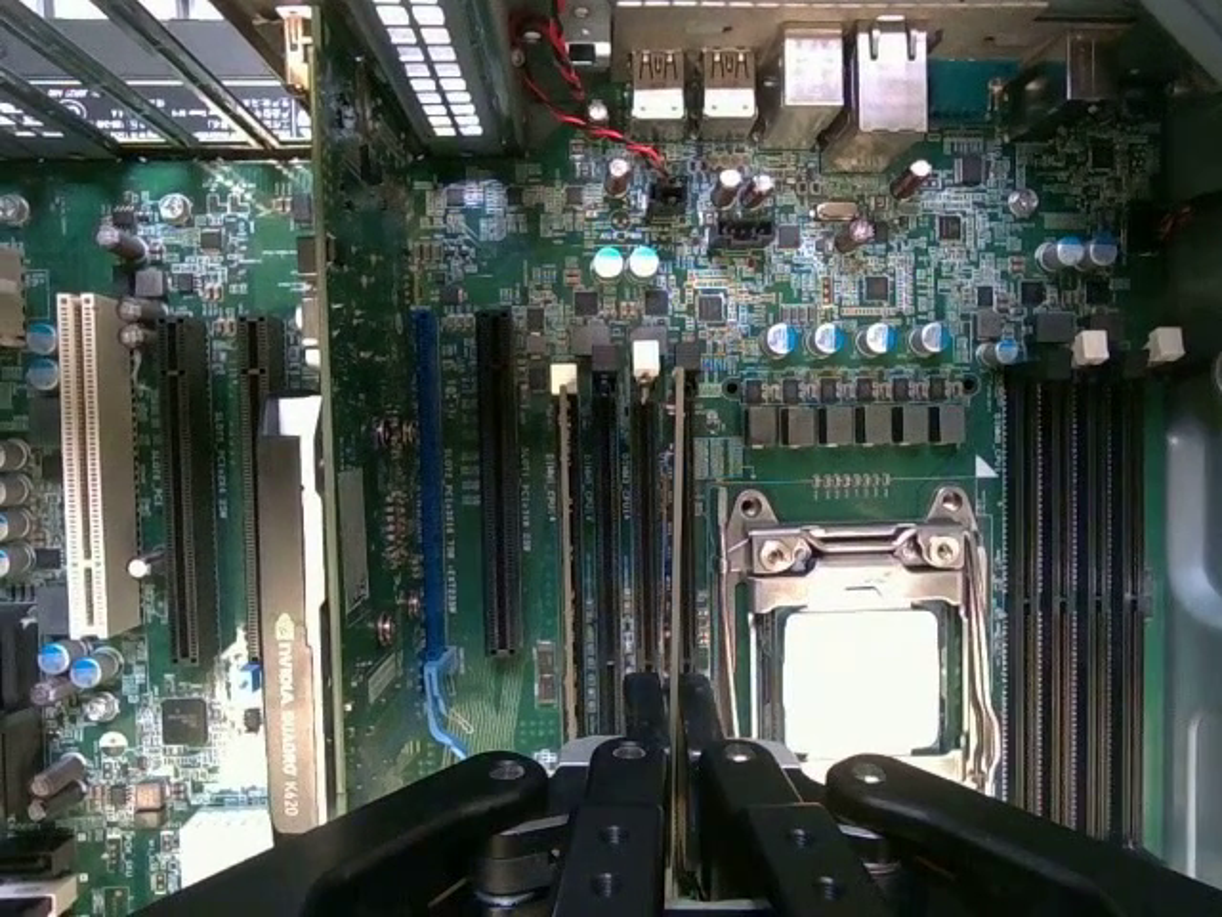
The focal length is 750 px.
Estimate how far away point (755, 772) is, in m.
0.105
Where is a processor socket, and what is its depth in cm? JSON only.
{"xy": [858, 650], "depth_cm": 20.0}
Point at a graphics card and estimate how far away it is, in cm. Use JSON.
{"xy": [296, 610], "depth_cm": 13.3}
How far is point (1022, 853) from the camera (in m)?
0.082
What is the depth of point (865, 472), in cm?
20.6
